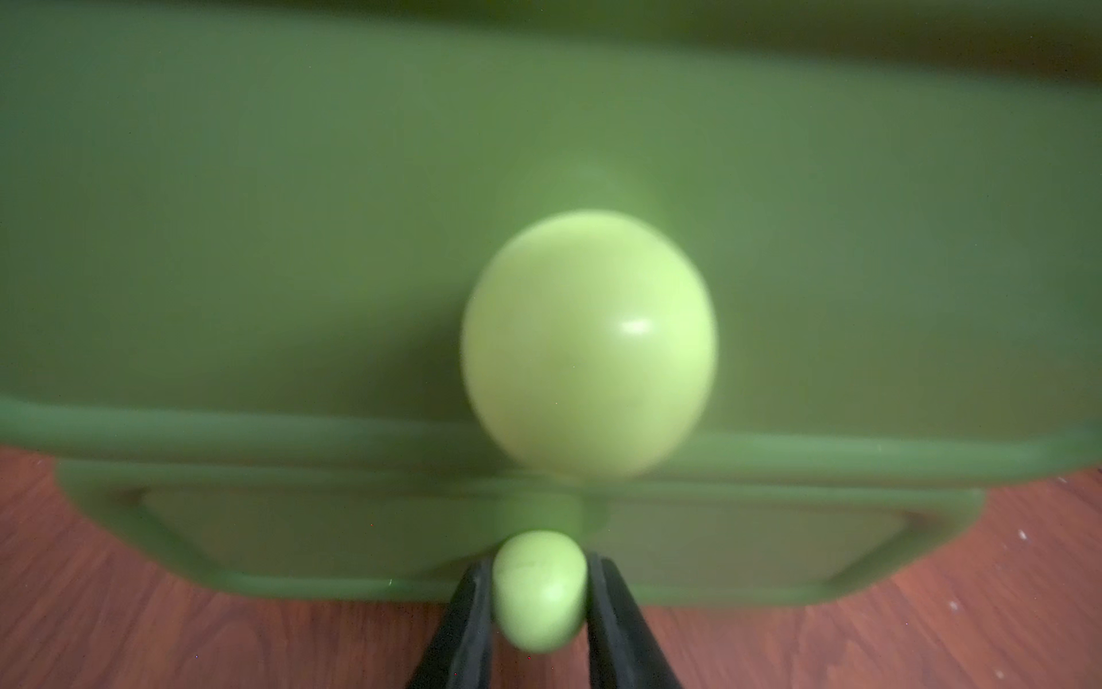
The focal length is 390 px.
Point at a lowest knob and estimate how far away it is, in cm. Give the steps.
Position in the image: (539, 603)
Edge pixels: (493, 592), (585, 592)
Apparent size = 585 - 493 = 92 px
Actual size ≈ 1.9 cm
Depth = focal length * actual size / apparent size = 390 * 1.9 / 92 = 8.1 cm
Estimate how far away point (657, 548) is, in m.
0.092
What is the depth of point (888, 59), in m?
0.039
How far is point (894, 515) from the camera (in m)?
0.084
